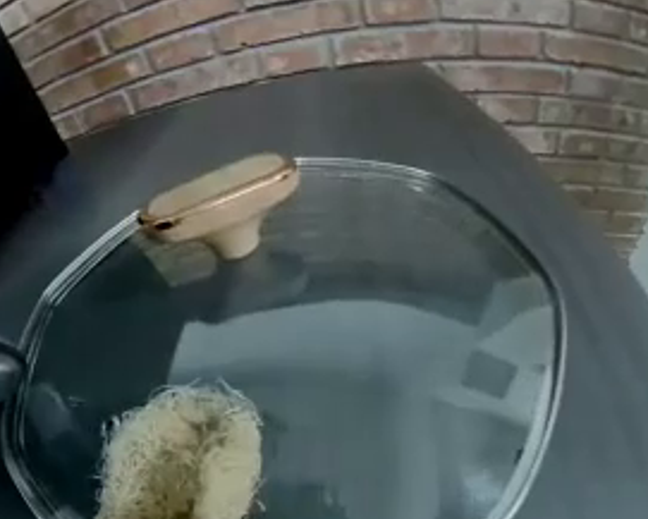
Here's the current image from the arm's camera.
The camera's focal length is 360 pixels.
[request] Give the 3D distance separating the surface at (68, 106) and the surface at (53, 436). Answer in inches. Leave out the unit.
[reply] 28.2
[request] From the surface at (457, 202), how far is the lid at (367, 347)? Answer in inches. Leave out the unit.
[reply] 5.5
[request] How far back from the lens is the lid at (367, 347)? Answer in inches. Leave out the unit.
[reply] 6.6
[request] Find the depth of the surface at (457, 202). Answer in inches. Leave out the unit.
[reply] 10.1
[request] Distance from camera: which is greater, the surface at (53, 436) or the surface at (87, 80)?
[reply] surface at (87, 80)
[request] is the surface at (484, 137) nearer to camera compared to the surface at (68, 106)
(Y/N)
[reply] Y
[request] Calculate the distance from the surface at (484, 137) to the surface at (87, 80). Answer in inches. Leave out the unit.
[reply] 25.9
